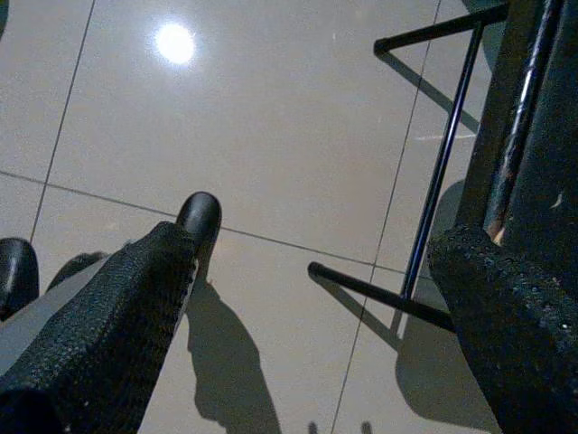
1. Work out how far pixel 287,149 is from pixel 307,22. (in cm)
About 22.8 cm.
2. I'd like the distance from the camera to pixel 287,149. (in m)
Maybe 0.651 m.
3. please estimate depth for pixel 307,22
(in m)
0.646 m or so.
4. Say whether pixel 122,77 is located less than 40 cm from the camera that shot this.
no
